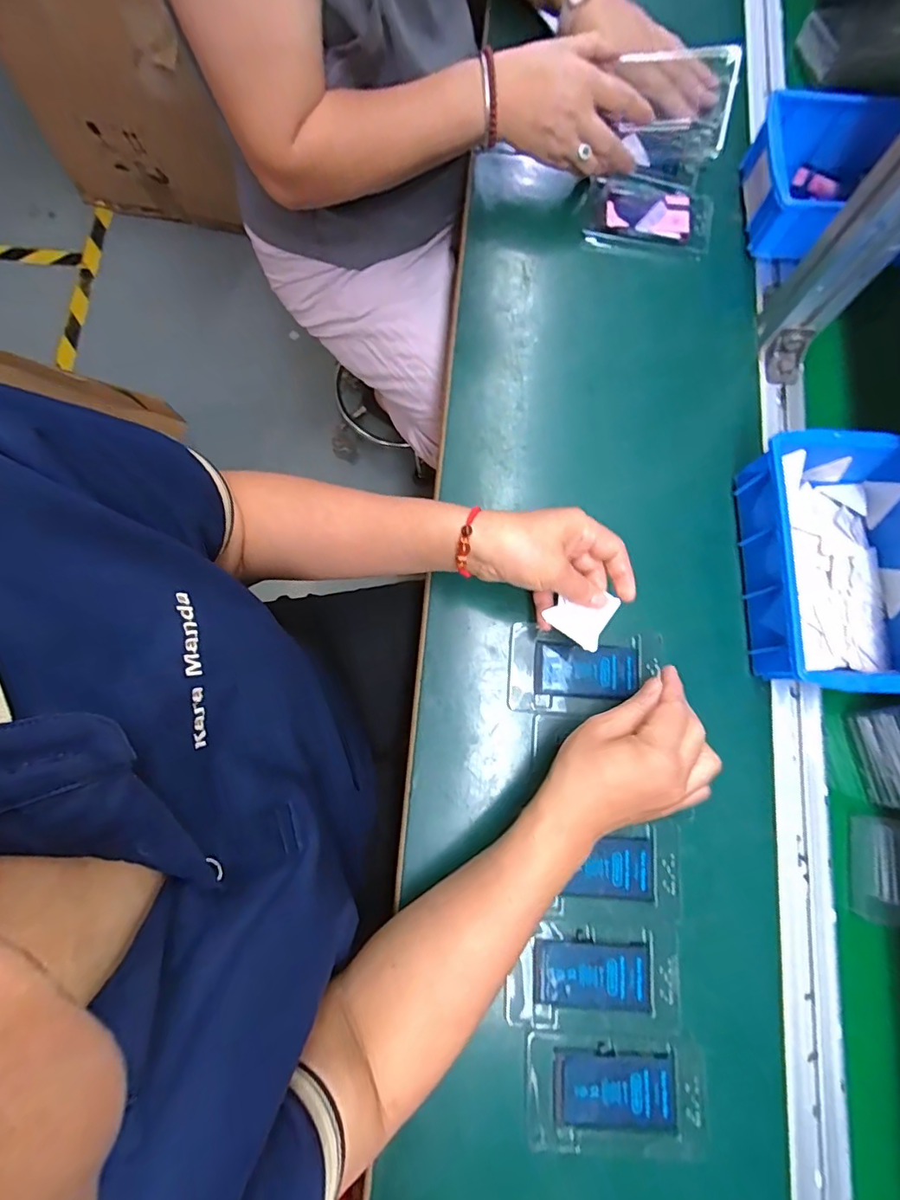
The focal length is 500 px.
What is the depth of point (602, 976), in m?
0.375
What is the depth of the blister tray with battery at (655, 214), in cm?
52.1
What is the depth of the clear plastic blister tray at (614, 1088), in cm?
36.2
